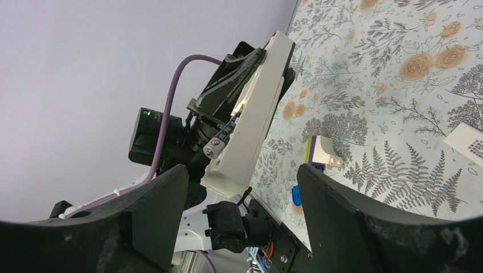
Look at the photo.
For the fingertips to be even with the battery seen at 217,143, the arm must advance 1.2 centimetres.
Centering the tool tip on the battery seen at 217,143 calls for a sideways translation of 1.5 centimetres left.
